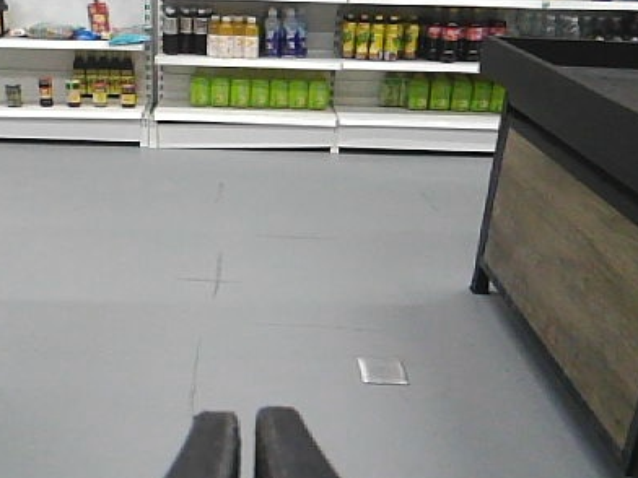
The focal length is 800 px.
From the viewpoint of this shot, is point (x=284, y=142) under 8 ft away? no
Compute the depth of point (x=609, y=417) in camera coordinates. roughly 5.4 ft
distance from camera to point (x=181, y=156)? roughly 12.5 ft
In this image, is point (x=152, y=290) over 10 ft away from the camera? no
What depth would a depth sensor at the camera report for point (x=399, y=126)? roughly 13.1 ft
point (x=606, y=374) vs point (x=20, y=4), which is further away point (x=20, y=4)
how far apart point (x=606, y=374) and point (x=181, y=156) roughly 8.4 ft
Between point (x=399, y=126) and point (x=20, y=4), how far is it? roughly 6.6 ft
